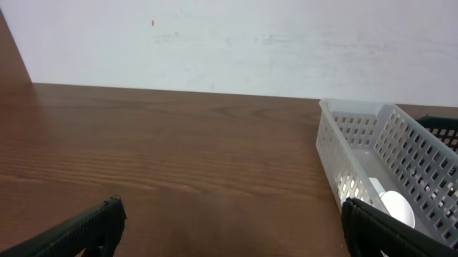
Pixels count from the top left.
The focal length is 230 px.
depth at the white container at (374, 143) (inches): 16.2
the black basket at (441, 126) lateral side vs the fingertips: right
the white container at (374, 143) side relative to gripper (left/right): right
fingertip approach distance the black basket at (441, 126) (inches): 10.0
